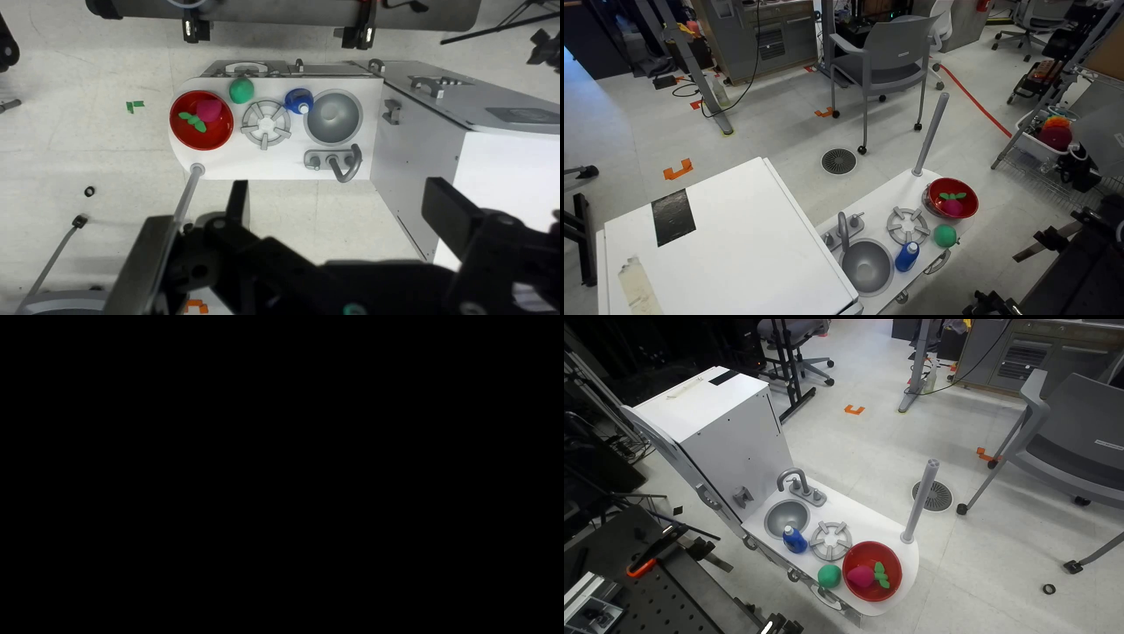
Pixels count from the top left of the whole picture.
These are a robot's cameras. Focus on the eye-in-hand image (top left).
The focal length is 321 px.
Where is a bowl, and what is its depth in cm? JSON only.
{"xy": [192, 139], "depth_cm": 83.8}
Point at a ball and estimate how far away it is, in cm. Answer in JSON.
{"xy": [241, 90], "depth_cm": 79.3}
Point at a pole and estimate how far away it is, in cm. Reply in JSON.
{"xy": [189, 189], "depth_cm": 83.7}
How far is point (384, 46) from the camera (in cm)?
122.2
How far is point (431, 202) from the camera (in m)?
0.156
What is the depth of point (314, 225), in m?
1.533
